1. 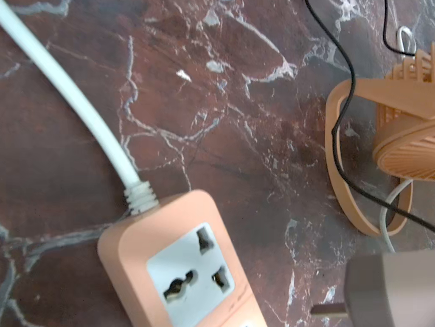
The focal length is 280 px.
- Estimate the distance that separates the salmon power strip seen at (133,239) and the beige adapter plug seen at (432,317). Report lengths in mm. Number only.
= 100
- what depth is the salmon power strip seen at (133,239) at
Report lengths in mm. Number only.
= 109
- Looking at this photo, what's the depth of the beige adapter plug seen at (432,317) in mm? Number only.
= 78
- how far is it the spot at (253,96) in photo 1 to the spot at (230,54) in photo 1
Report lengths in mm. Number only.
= 31
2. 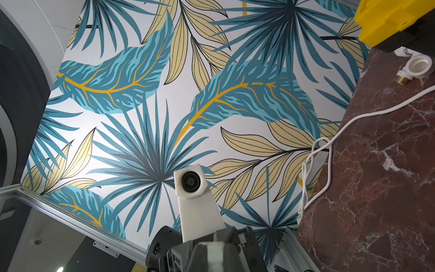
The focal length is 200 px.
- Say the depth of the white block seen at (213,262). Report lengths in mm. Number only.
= 81
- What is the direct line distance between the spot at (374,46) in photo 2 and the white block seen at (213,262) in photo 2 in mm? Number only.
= 423
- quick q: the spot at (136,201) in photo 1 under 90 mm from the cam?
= No
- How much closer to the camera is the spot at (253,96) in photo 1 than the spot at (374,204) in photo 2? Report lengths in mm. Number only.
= 174
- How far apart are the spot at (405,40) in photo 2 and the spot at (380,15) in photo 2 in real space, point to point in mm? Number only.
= 55
